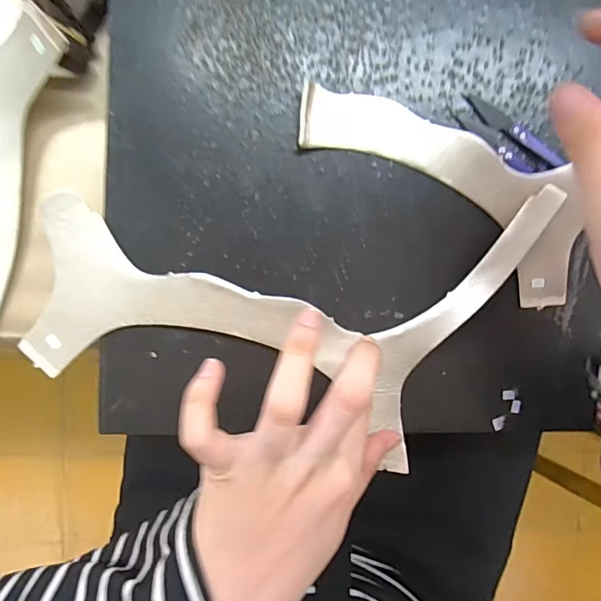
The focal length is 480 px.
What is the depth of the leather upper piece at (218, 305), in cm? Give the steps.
Edge pixels: (44, 216), (563, 205)
Real span ~ 29.2 cm
Span in pixels = sqrt((563 - 44)**2 + (216 - 205)**2) = 519 px
Distance = focal length * real span / span in pixels = 480 * 29.2 / 519 = 27.0 cm
